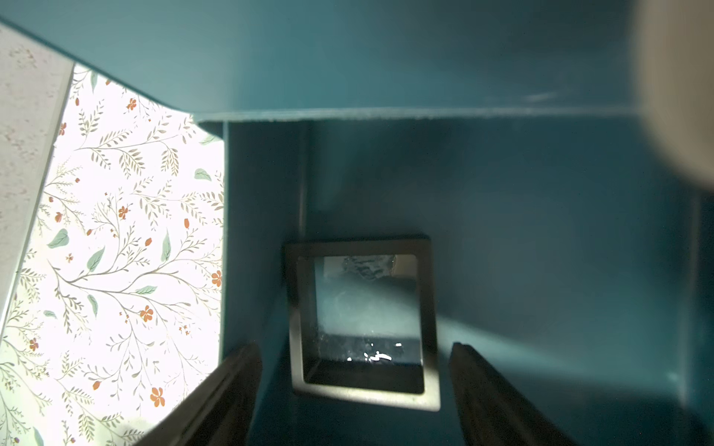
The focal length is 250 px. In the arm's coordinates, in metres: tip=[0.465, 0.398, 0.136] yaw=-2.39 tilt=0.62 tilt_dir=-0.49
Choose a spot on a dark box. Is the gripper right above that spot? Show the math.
Dark box: at (363, 316)
Going straight down, the gripper lands at: (371, 332)
Error right in the picture ≈ -0.004 m
Error up in the picture ≈ 0.008 m
Picture right, in the arm's axes = (cos(yaw), sin(yaw)) = (cos(-2.39), sin(-2.39)) = (-0.731, -0.683)
Picture up, in the arm's axes = (-sin(yaw), cos(yaw)) = (0.683, -0.731)
Move = error right × picture right + error up × picture up = -0.004 × (-0.731, -0.683) + 0.008 × (0.683, -0.731) = (0.008, -0.003) m
Goal = tip + move = (0.465, 0.398) + (0.008, -0.003) = (0.473, 0.395) m
Distance to move = √(0.008² + (-0.003)²) = 0.009 m
Lined up (within 0.02 m)? 0.009 < 0.02, so yes
